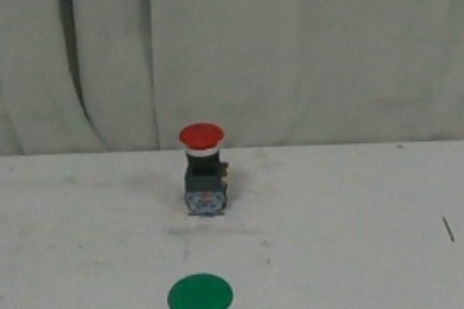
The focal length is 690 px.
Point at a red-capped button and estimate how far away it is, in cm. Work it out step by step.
Location: (200, 135)
Opposite edges: (180, 136), (223, 136)
Apparent size = 223 - 180 = 43 px
True size ≈ 3.7 cm
Depth = focal length × true size / apparent size = 690 × 3.7 / 43 = 59.4 cm
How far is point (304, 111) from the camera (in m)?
0.69
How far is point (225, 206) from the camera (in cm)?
61.5
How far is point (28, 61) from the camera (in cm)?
63.4
